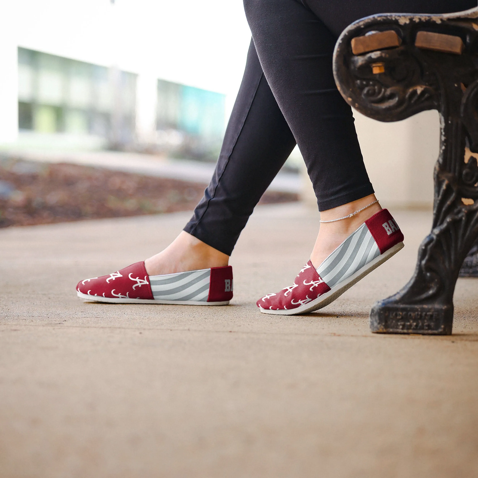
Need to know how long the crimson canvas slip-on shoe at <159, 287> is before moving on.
A ruler laid along the crimson canvas slip-on shoe at <159, 287> would read about 0.26 m.
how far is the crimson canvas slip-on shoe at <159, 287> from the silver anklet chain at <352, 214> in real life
Between the silver anklet chain at <352, 214> and the crimson canvas slip-on shoe at <159, 287>, the distance is 0.35 m.
